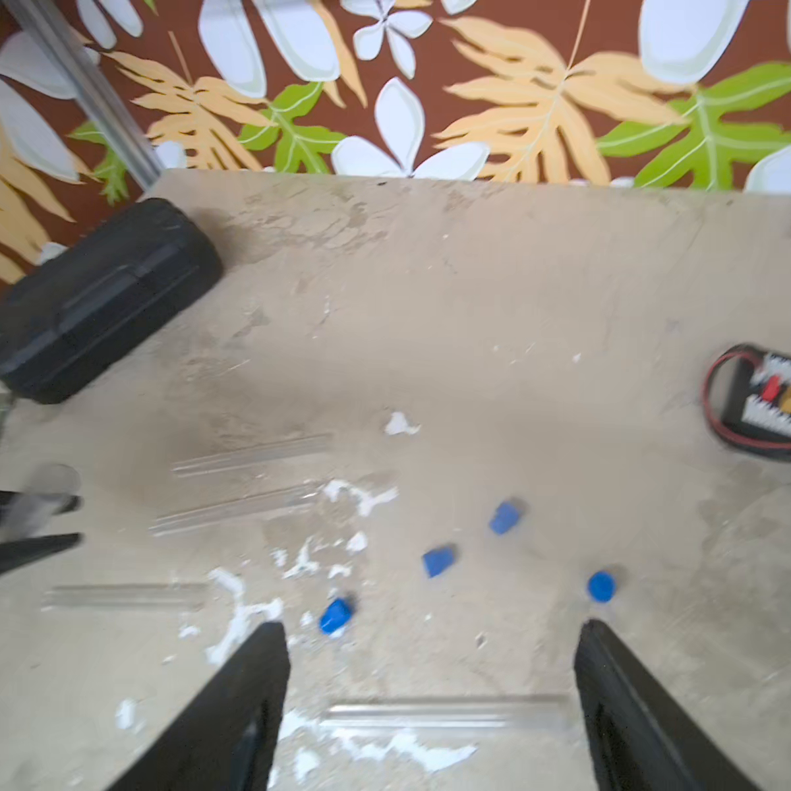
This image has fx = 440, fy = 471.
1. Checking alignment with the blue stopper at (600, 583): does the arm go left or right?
right
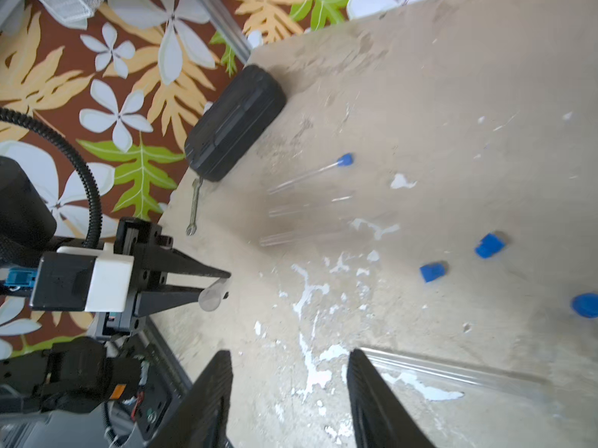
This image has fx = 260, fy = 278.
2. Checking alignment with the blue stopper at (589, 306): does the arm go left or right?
right
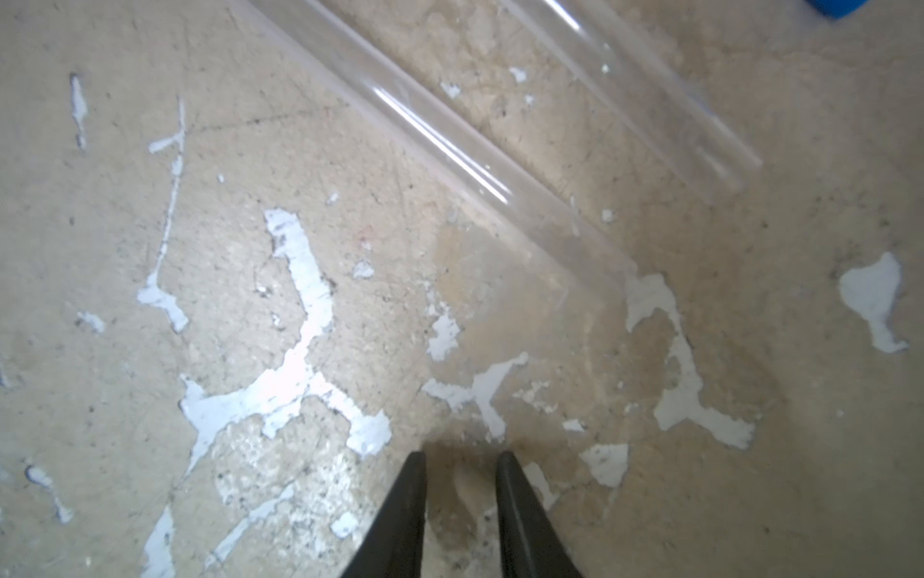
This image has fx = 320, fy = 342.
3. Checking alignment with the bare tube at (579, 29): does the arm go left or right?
right
